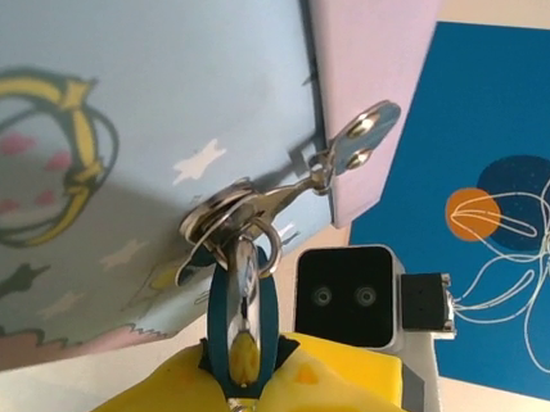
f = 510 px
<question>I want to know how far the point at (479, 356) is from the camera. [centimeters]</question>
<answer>58.7 centimeters.</answer>
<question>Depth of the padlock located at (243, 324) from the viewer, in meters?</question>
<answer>0.080 meters.</answer>
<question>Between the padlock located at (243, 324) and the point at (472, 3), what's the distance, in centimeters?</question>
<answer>65.4 centimeters.</answer>
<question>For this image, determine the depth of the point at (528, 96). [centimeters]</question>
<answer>60.4 centimeters.</answer>
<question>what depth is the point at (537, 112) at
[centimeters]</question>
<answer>60.1 centimeters.</answer>
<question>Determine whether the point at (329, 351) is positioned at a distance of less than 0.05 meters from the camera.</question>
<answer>Nope.</answer>
